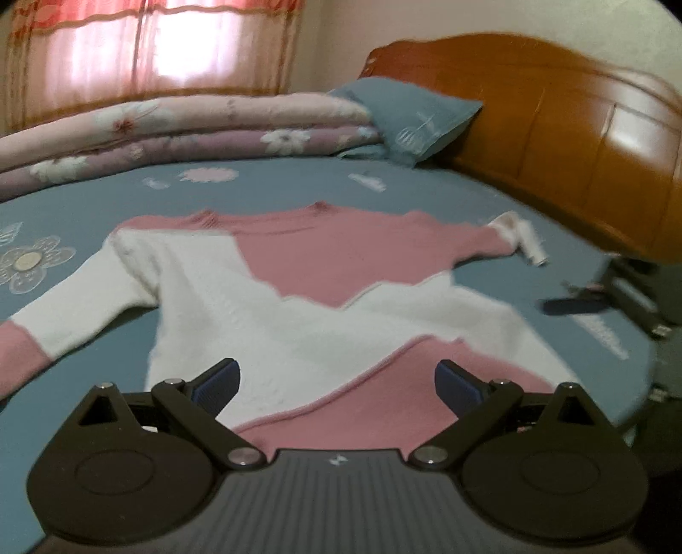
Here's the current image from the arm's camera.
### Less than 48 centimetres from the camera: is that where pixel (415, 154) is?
no

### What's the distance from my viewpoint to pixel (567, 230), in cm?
I'd estimate 76.9 centimetres.

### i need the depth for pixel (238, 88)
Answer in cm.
About 194.7 centimetres from the camera.

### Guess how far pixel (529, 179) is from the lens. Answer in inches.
Looks like 34.4 inches.

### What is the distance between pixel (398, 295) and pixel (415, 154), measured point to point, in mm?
About 878 millimetres, straight-line.

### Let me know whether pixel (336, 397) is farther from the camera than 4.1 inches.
yes

